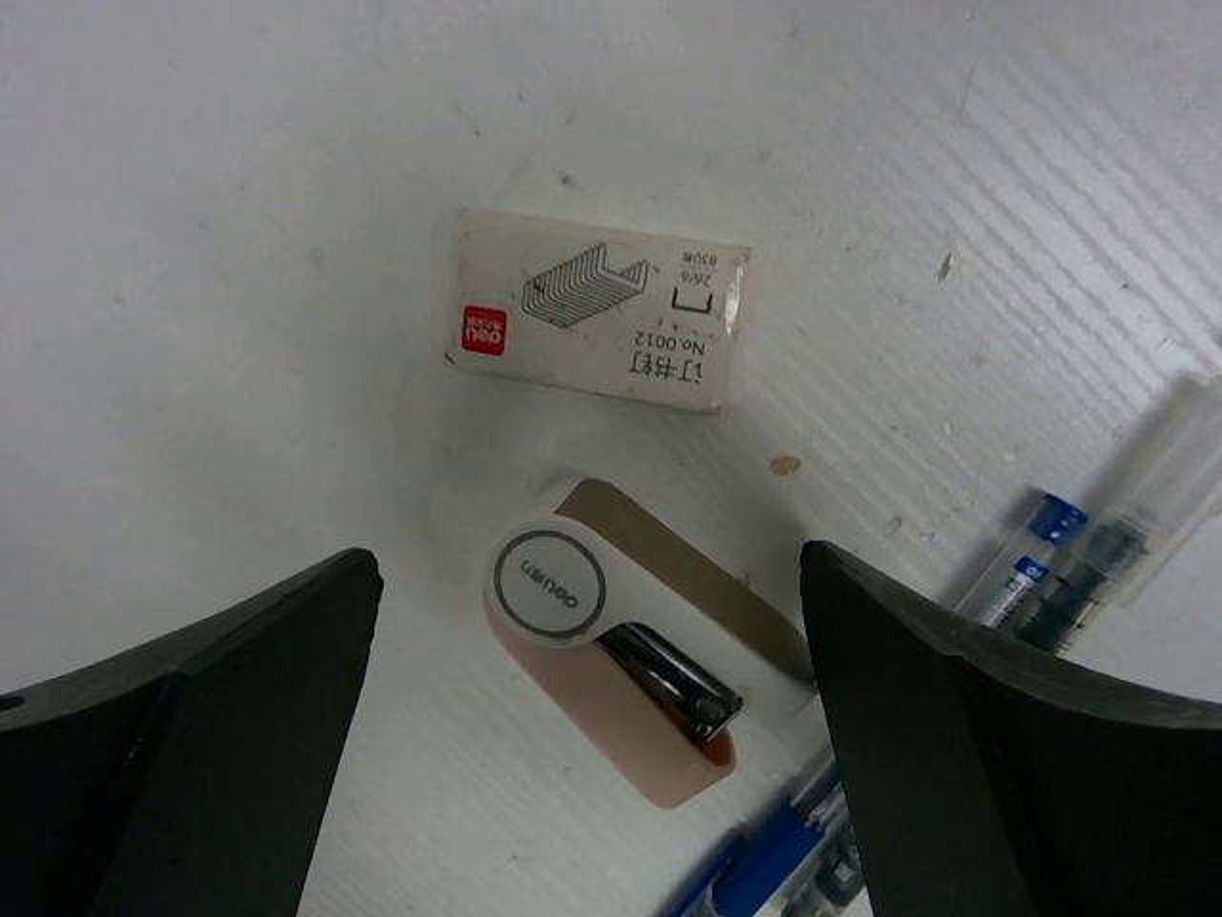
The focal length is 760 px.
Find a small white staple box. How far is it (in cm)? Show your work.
Position in the image: (617, 314)
Edge pixels: (455, 292), (735, 331)
Apparent size = √((735 − 455)² + (331 − 292)²) = 283 px
Actual size ≈ 5.3 cm
Distance = focal length × actual size ÷ apparent size = 760 × 5.3 ÷ 283 = 14.2 cm
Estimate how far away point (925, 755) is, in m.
0.089
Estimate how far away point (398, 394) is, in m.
0.162
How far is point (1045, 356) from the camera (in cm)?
13.7
